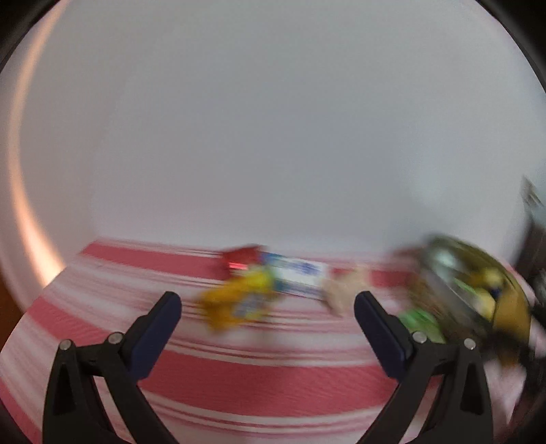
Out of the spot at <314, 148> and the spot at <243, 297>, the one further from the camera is the spot at <314, 148>.
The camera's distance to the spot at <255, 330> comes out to 201mm.
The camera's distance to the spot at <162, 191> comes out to 298mm.
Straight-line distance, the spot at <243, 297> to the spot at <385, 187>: 269mm.
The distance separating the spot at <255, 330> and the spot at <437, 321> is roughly 241mm.
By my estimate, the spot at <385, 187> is 293mm from the camera.
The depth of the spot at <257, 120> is 248mm.
